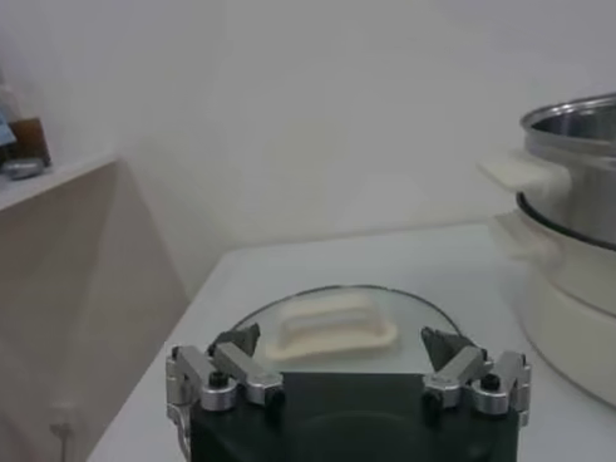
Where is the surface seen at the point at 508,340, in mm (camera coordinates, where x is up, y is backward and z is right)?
(-116, -424, 212)

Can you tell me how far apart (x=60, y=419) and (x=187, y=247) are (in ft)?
1.921

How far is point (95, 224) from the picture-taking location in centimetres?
78.7

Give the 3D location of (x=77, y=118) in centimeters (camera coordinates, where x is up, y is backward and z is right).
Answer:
(19.0, -71.5, -39.1)

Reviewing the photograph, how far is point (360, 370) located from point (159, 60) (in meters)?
0.558

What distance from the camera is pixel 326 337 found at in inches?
16.73

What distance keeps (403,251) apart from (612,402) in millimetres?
357

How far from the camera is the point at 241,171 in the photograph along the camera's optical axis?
2.346ft

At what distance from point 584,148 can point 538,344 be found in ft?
0.686

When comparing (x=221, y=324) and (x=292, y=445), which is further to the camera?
(x=221, y=324)

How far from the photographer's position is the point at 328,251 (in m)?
0.691

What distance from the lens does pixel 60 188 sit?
0.766m

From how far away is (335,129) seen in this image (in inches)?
26.36

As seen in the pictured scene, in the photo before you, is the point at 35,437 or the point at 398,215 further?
the point at 35,437

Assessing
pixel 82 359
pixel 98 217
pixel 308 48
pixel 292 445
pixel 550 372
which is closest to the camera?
pixel 292 445

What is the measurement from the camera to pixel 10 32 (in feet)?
2.213

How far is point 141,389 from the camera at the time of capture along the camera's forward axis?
1.521 feet

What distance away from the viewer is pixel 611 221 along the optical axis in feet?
0.892

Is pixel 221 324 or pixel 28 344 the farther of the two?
pixel 28 344

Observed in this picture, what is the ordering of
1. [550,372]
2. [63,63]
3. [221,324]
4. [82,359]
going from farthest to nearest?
[82,359], [63,63], [221,324], [550,372]

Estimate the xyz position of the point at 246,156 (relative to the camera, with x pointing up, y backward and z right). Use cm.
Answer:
(12.6, -70.4, -10.3)

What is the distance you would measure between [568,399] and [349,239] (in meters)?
0.425

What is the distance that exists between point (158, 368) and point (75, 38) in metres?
0.533
